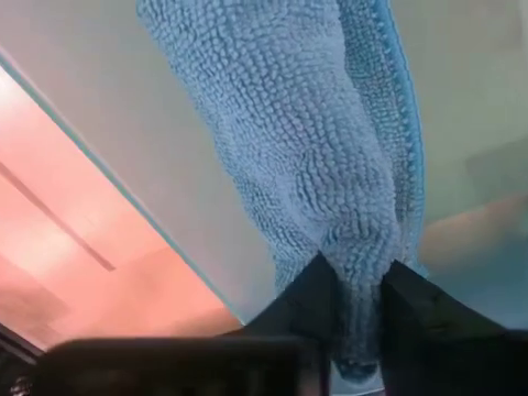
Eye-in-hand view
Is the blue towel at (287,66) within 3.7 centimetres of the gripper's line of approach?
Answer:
Nope
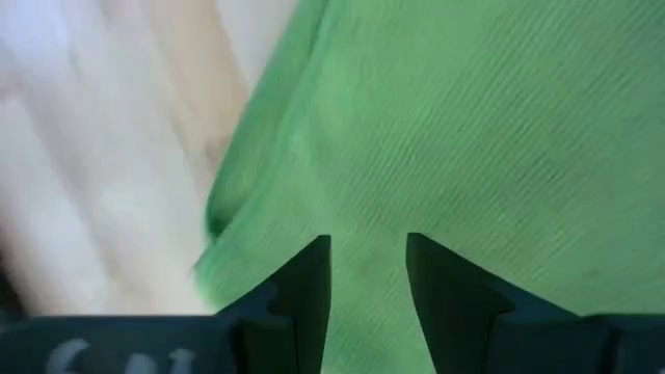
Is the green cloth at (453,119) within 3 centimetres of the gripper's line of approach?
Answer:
Nope
